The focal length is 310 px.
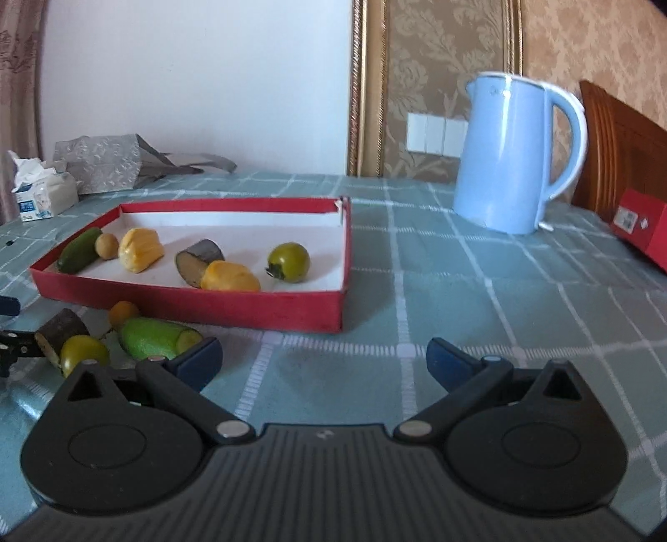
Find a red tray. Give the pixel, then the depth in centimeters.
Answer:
(200,302), 20.1 centimeters

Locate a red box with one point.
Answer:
[642, 225]

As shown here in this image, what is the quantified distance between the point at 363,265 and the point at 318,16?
0.706m

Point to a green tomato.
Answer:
(84,353)

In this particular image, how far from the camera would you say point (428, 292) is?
0.861ft

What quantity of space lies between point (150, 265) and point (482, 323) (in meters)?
0.314

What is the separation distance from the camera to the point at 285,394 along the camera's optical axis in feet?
0.549

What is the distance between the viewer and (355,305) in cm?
24.6

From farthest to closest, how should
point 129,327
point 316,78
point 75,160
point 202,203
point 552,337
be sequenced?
point 316,78 > point 75,160 > point 202,203 > point 552,337 > point 129,327

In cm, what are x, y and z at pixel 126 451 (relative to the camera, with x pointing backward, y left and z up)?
(-4.2, 3.7, -3.6)

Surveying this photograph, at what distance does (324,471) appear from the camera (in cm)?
4.5

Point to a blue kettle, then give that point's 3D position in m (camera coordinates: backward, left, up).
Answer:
(515, 154), at (-0.361, -0.272, 0.154)

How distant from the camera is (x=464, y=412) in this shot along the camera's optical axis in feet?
0.204

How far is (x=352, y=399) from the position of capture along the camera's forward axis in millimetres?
165

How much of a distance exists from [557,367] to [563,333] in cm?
19.5

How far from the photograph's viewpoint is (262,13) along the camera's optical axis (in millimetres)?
614

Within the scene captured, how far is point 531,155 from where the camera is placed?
351 mm

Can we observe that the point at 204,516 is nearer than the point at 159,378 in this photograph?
Yes

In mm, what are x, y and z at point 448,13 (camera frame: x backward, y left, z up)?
(-498, -287, 574)

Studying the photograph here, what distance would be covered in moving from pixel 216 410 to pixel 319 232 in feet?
0.974

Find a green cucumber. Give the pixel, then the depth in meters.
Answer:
(156, 339), 0.159 meters

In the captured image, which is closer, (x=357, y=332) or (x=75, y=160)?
(x=357, y=332)
